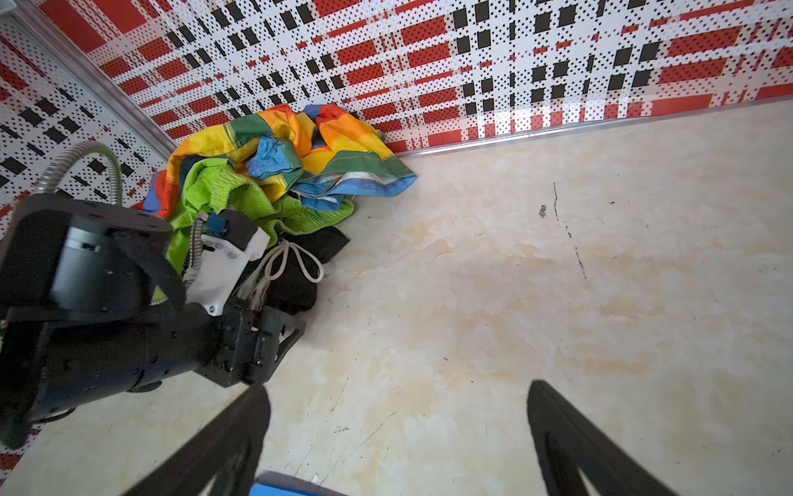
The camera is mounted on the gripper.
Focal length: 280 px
To reach the white drawstring, what x, y, z offset in cm should be added to the fingertip position? Axes are the camera's: x forward, y left, z up.
(27.4, 19.3, -0.7)
